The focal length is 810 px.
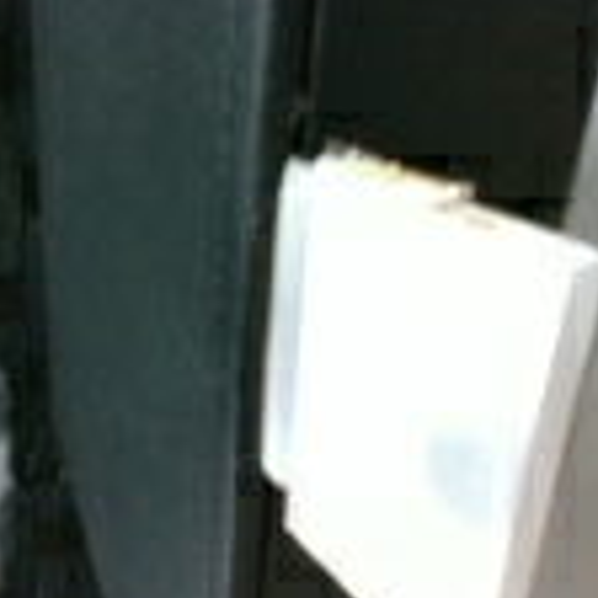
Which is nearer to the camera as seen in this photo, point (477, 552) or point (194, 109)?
point (477, 552)

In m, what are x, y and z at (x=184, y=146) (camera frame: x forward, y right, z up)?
(0.107, -0.015, 0.020)

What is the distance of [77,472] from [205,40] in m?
0.167

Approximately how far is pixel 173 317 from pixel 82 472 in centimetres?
11.9

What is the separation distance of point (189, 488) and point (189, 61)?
0.061 meters

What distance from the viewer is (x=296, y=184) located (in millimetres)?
88

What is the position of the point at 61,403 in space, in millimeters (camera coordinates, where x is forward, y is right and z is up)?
(253, -73, -32)

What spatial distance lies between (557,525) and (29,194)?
12.97 inches

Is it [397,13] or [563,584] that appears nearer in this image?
[397,13]

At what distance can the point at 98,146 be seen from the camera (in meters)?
0.156

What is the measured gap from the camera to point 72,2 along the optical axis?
167mm

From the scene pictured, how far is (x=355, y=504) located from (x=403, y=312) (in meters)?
0.023

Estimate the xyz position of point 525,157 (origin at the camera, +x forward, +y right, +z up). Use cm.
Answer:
(10.2, 2.8, 1.8)

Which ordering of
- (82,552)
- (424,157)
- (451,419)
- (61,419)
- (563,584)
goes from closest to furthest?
(451,419) → (424,157) → (563,584) → (61,419) → (82,552)

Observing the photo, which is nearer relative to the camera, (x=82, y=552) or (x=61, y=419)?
(x=61, y=419)

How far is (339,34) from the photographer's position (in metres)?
0.086

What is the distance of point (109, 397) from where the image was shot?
0.171 m

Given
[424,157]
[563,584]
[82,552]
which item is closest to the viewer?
[424,157]

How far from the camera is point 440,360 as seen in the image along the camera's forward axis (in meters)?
0.068

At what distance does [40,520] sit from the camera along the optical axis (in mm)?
509

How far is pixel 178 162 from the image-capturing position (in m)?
0.109

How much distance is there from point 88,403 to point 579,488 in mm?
118

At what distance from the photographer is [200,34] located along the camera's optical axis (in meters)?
0.097
